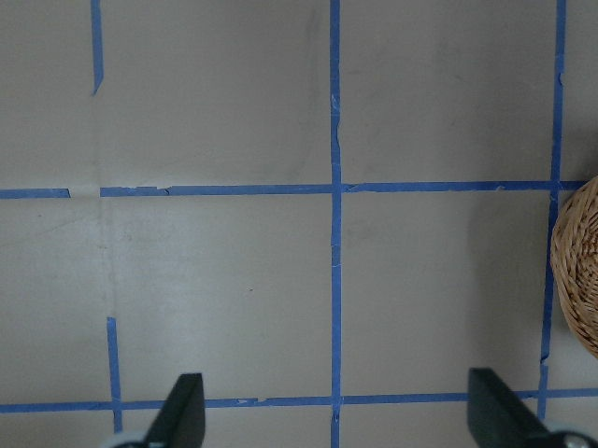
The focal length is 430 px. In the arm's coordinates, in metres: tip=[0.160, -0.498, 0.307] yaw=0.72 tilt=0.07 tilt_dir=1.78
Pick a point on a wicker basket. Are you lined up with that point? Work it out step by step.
Wicker basket: at (574, 247)
Where the gripper would land: (305, 265)
Offset right in the picture: about 0.248 m
Offset up in the picture: about 0.020 m
Picture right, in the arm's axes = (cos(yaw), sin(yaw)) = (cos(0.72), sin(0.72)) = (0.752, 0.659)
Picture up, in the arm's axes = (-sin(yaw), cos(yaw)) = (-0.659, 0.752)
Move = offset right * picture right + offset up * picture up = 0.248 * (0.752, 0.659) + 0.020 * (-0.659, 0.752) = (0.173, 0.178) m
Target = tip + move = (0.160, -0.498) + (0.173, 0.178) = (0.333, -0.320) m
Length of the move = sqrt(0.173^2 + 0.178^2) = 0.248 m
Lined up (within 0.02 m)? 0.248 >= 0.02, so no
